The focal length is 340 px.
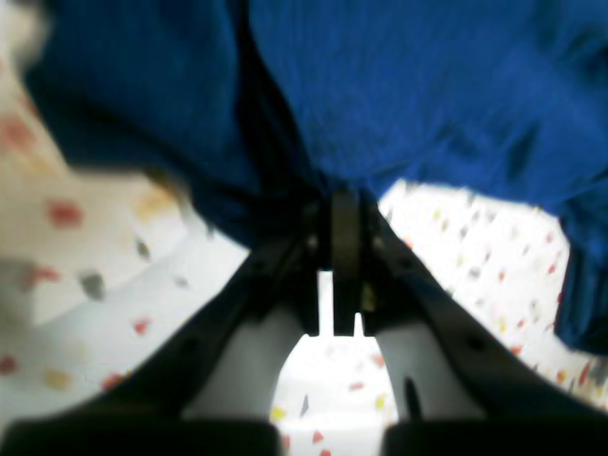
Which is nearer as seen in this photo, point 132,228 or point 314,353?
point 132,228

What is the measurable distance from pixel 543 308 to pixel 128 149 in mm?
277

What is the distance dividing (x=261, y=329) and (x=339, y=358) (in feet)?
0.369

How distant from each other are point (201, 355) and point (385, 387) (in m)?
0.157

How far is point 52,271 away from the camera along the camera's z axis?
12.8 cm

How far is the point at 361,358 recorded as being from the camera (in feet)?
0.598

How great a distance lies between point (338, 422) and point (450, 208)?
0.134 metres

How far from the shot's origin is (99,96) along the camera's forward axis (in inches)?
4.74

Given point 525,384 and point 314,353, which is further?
point 314,353

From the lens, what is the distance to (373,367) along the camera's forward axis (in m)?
0.185

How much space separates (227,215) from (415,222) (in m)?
0.103

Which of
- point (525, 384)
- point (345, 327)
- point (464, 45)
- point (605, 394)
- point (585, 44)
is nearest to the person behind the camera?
point (525, 384)

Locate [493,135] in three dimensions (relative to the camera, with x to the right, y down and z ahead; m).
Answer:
(0.102, -0.050, 0.177)

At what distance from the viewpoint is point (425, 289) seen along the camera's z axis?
7.5 cm

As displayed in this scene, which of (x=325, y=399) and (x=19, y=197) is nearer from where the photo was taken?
(x=19, y=197)

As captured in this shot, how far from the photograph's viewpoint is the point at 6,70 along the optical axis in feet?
0.382

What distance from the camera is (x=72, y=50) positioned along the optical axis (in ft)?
0.390

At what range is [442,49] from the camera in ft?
0.523

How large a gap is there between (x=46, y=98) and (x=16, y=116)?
0.034 feet

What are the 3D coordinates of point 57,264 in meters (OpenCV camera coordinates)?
(-0.086, 0.013, 0.128)

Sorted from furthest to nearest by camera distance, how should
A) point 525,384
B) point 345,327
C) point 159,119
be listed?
point 159,119
point 345,327
point 525,384

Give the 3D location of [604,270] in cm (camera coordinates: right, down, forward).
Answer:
(24.2, 3.4, 25.4)

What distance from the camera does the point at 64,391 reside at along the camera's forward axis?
134 millimetres
